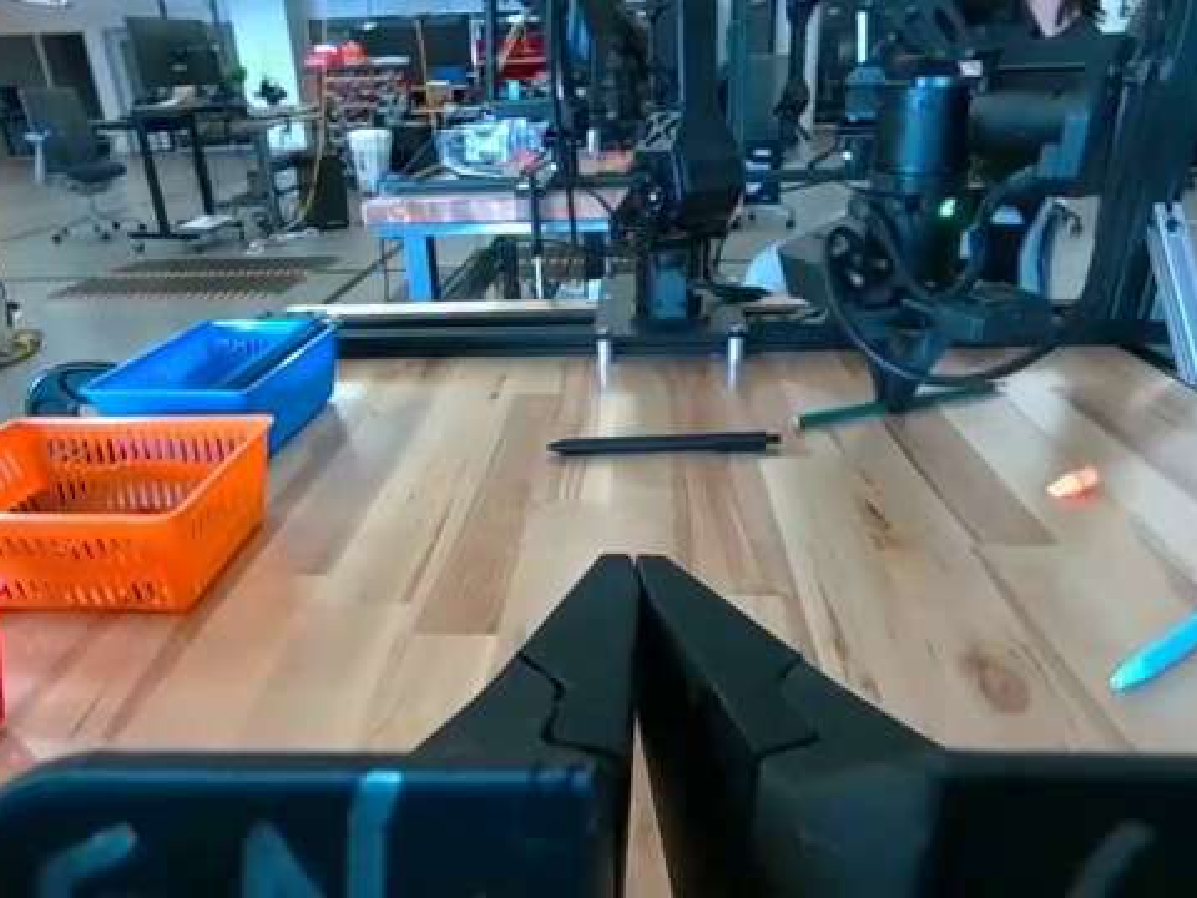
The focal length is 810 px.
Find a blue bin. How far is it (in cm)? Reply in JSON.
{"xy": [280, 345], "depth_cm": 57.8}
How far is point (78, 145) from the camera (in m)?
4.149
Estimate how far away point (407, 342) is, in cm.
70.3
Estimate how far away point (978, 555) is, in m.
0.383
